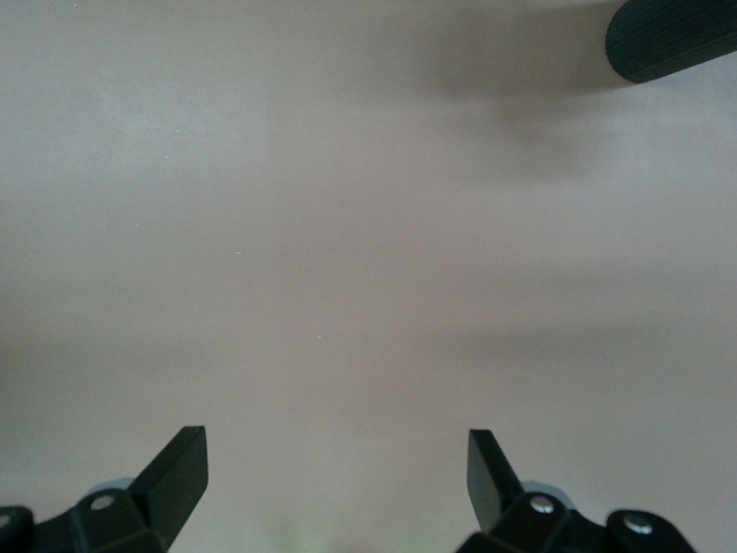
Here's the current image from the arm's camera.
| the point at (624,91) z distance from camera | 0.533 m |
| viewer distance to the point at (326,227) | 0.565 m |
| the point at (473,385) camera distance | 0.612 m |
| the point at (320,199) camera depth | 0.557 m |
